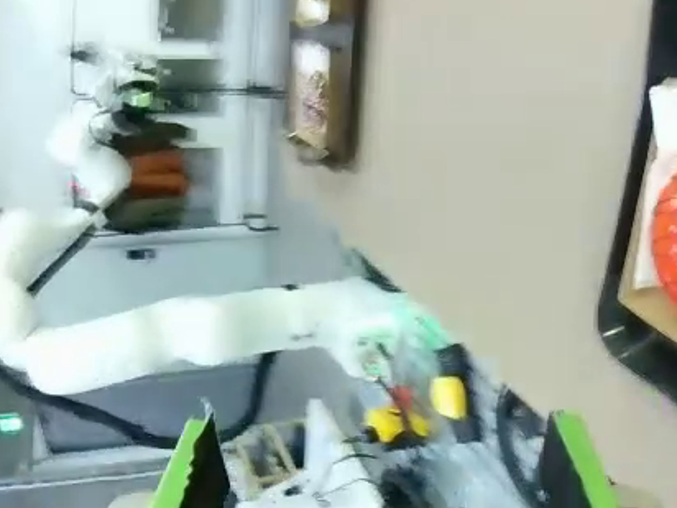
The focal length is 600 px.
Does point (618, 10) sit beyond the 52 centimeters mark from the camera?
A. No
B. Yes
A. No
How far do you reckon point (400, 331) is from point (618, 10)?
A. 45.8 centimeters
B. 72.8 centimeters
B. 72.8 centimeters
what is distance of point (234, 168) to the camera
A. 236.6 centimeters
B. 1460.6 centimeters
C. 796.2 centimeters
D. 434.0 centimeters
D. 434.0 centimeters
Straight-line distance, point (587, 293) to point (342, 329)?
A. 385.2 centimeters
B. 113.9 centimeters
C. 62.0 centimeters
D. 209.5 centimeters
C. 62.0 centimeters
